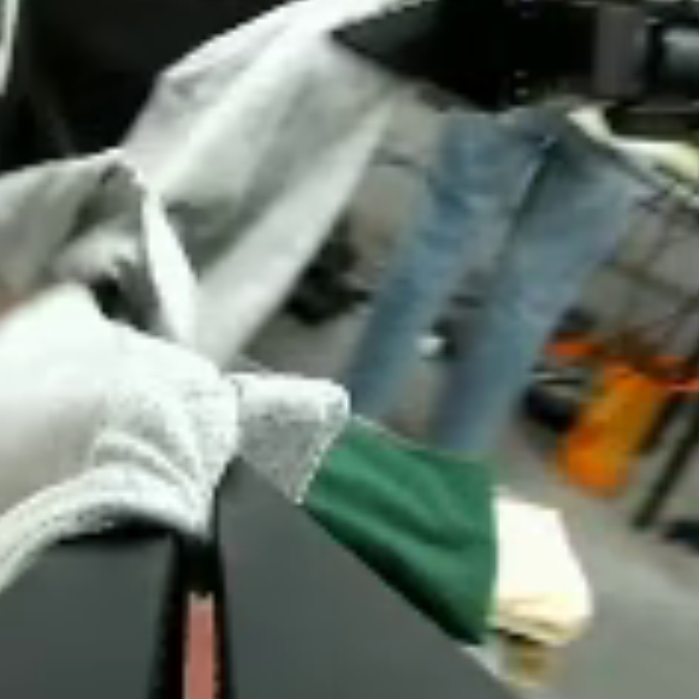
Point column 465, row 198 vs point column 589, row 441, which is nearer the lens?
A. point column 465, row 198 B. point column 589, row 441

A

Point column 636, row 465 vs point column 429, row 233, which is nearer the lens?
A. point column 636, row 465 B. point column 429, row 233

B

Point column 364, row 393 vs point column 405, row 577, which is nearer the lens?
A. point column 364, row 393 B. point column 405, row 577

B

